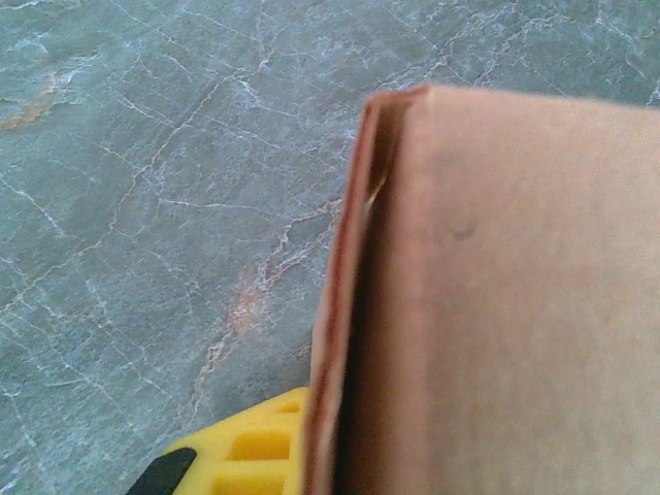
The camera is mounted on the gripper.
How much farther off is the spot at pixel (244, 112) than the spot at pixel (234, 381)? Use cm. Answer: ~3.2 centimetres
Which has the larger depth value, the spot at pixel (85, 299) or the spot at pixel (167, 17)? Answer: the spot at pixel (167, 17)
Estimate the true distance between the spot at pixel (94, 351) and the spot at pixel (244, 112). Use cm. Answer: ~9.1 centimetres
Compute the depth of the spot at pixel (94, 351) in camera coordinates. Use cm. Answer: ~11.2 centimetres
the spot at pixel (59, 323) further than 6 centimetres from cam
(yes/no) Answer: yes
How far is the spot at pixel (173, 338) from where the picture was taken? Use cm. Answer: ~11.5 centimetres
Give an estimate of the distance between the spot at pixel (59, 323) and the spot at pixel (173, 338). Use cm. Answer: ~3.2 centimetres
Checking: how far is the spot at pixel (167, 17) from the spot at pixel (234, 381)? Use cm. Answer: ~13.9 centimetres
